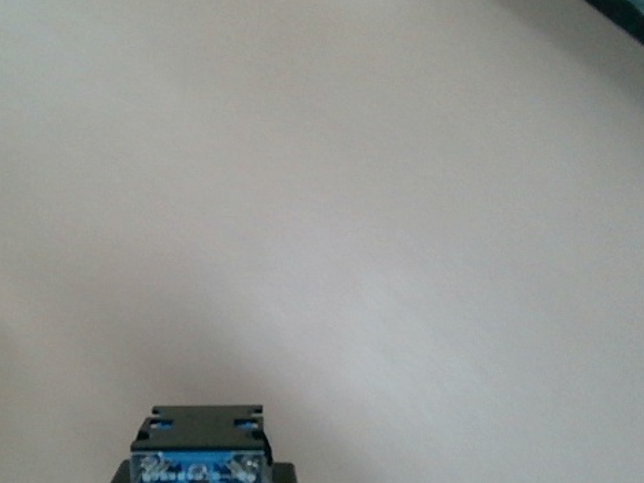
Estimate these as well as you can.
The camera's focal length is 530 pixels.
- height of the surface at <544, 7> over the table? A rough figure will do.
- 0 cm
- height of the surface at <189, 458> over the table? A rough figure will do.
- 25 cm
